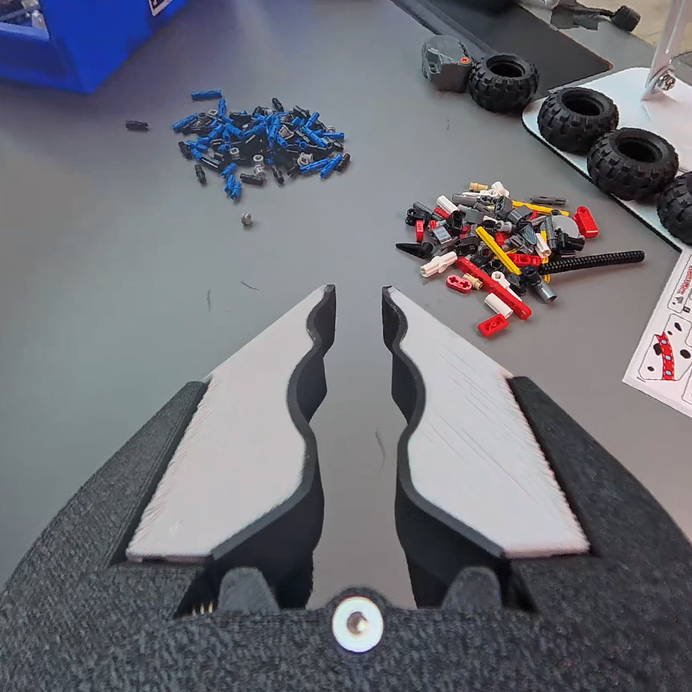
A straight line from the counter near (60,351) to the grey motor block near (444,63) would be 0.351m long.
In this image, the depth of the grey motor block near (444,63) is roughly 0.359m.
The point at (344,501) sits 0.206m from the camera.
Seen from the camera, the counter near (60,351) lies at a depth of 0.249m.
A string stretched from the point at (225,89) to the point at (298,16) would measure 0.144m.
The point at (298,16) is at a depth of 0.449m.
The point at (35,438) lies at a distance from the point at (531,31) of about 0.534m.
